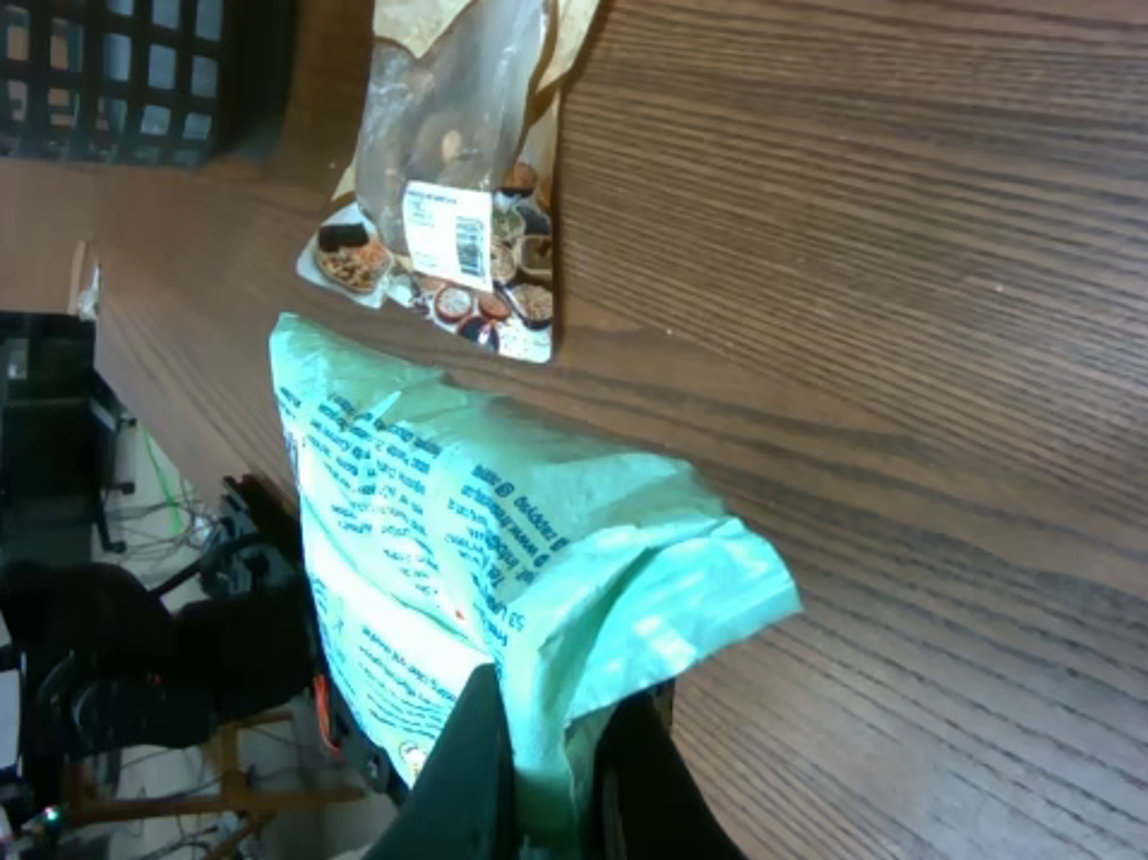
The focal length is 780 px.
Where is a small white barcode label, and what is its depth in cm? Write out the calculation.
Pixel: (447, 215)
Edges: (447, 188), (447, 277)
Size in pixels = 277 - 188 = 89 px
Physical size: about 3.6 cm
Distance from the camera = focal length * physical size / size in pixels = 780 * 3.6 / 89 = 31.6 cm
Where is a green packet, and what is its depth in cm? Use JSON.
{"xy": [531, 548], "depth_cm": 8.2}
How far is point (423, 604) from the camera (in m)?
0.111
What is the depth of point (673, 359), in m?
0.282
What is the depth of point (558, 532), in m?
0.082
